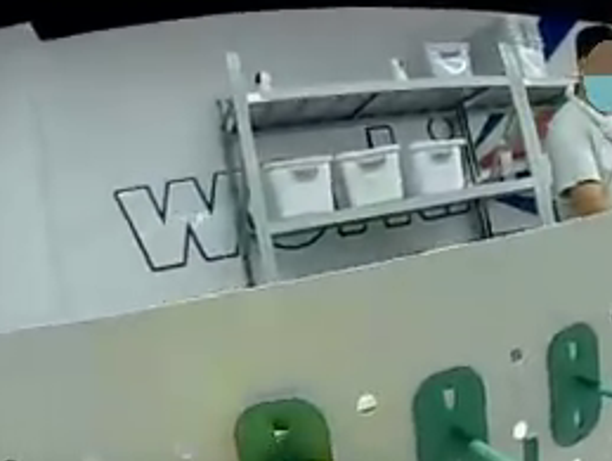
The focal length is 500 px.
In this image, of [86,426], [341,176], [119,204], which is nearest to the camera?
[86,426]

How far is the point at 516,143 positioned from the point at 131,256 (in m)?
2.31

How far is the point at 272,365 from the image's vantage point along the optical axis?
0.13 m

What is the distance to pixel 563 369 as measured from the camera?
5.89 inches

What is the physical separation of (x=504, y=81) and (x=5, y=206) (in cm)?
271.1

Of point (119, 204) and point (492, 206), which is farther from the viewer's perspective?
point (492, 206)

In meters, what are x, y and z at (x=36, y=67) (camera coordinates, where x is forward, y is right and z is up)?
(2.399, -1.494, 0.918)

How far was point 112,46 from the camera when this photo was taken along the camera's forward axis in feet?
8.40

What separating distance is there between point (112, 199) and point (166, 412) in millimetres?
2533

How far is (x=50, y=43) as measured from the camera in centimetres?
245.9

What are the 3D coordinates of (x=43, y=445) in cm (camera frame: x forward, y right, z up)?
(11.3, -7.0, -5.8)

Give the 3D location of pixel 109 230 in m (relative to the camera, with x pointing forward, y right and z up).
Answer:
(2.431, -1.004, 0.001)

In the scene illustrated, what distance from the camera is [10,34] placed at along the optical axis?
2348 mm

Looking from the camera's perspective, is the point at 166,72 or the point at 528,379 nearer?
the point at 528,379

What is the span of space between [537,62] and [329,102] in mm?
1362

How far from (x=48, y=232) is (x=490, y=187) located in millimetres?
2288

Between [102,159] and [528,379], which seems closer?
[528,379]

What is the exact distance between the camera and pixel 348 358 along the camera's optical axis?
0.436 feet

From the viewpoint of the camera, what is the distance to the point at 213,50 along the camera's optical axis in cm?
271.3

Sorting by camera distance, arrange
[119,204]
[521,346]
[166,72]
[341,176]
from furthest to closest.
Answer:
[166,72] > [119,204] > [341,176] > [521,346]

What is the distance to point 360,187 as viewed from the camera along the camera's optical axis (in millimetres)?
2235

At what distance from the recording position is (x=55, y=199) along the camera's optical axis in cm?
235.8

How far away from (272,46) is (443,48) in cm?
98.7
